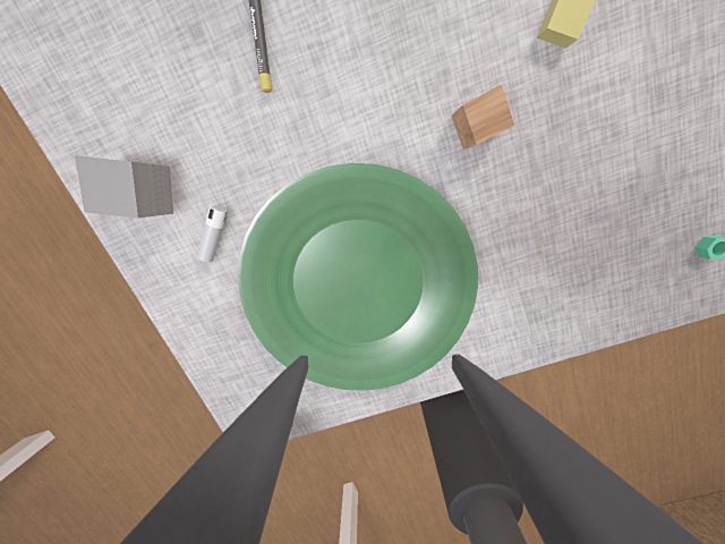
Tell me the distance between the cube at pixel 124,187 and the nut at pixel 711,247. Report lengths in millimetres.
Answer: 497 mm
Tell me: the surface at 679,371 or the nut at pixel 711,247, which is nearer the camera?
Answer: The nut at pixel 711,247
Give the 3D distance separating the block at pixel 483,118 and the battery at pixel 211,234. Report lengths in millimetres.
Answer: 241 mm
